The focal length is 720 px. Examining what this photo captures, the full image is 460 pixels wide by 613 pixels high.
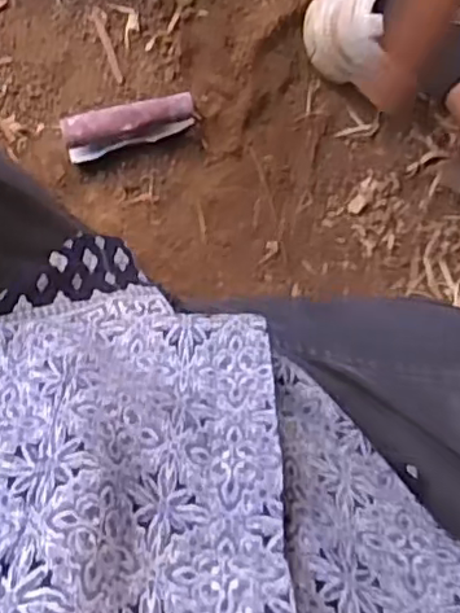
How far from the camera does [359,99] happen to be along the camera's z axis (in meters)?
0.608

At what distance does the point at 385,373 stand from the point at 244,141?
0.245 metres

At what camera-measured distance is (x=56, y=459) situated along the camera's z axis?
0.264 m

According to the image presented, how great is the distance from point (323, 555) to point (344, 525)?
23 mm

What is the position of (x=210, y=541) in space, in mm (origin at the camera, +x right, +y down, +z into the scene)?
(-9, 78, 271)

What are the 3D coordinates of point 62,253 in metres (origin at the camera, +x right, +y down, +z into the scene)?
(-0.095, -0.030, 0.405)

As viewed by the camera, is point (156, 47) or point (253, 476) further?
point (156, 47)

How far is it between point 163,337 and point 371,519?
0.112 meters

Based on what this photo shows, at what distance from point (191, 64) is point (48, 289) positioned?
0.267 metres

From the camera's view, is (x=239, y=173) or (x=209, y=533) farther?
(x=239, y=173)

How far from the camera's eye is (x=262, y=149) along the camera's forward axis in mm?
600

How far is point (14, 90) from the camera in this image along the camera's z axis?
0.530 m

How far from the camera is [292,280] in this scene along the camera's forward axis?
2.057 ft

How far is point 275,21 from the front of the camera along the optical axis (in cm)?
57.2

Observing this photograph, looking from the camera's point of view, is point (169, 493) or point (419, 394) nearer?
point (169, 493)

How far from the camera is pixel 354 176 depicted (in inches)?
24.50

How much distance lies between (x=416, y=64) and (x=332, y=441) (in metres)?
0.364

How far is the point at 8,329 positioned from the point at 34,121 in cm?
25.5

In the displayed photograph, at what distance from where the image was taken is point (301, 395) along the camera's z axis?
0.365m

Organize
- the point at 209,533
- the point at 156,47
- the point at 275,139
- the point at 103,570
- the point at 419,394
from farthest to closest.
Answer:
1. the point at 275,139
2. the point at 156,47
3. the point at 419,394
4. the point at 209,533
5. the point at 103,570

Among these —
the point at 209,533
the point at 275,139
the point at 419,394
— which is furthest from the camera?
the point at 275,139

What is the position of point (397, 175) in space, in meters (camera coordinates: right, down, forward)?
(0.136, -0.112, 0.627)

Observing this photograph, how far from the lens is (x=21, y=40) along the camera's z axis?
518 mm
